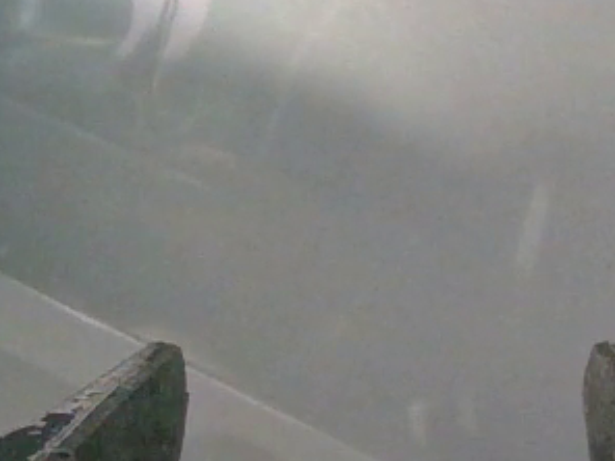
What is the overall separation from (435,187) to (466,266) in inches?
0.71

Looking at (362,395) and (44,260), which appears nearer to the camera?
(362,395)

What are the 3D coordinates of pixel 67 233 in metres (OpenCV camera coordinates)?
(-0.059, 0.001, 0.228)

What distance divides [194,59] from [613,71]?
9.0 cm

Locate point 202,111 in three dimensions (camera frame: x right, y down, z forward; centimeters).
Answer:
(-2.3, -2.6, 20.4)

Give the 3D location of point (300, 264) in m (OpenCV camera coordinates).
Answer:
(-0.001, 0.008, 0.203)

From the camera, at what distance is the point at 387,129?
188mm

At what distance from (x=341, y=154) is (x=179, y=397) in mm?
70

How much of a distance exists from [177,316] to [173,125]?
0.046m

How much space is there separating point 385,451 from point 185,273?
2.47 inches

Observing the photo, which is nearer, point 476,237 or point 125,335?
point 476,237

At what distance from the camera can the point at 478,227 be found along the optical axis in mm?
186

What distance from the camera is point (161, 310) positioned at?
222 millimetres

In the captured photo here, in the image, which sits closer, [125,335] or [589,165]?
[589,165]

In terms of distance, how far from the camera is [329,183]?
19.5 cm

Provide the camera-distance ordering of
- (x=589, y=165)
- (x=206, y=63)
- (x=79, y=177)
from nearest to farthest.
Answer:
(x=589, y=165) → (x=206, y=63) → (x=79, y=177)

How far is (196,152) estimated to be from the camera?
0.207 m

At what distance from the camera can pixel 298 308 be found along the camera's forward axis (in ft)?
0.674

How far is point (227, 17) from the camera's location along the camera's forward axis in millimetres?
196

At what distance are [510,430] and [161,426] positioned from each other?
89 millimetres

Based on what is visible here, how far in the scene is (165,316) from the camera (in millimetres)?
222

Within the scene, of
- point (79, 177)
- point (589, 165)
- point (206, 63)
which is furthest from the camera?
point (79, 177)

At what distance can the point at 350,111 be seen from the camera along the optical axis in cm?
19.1
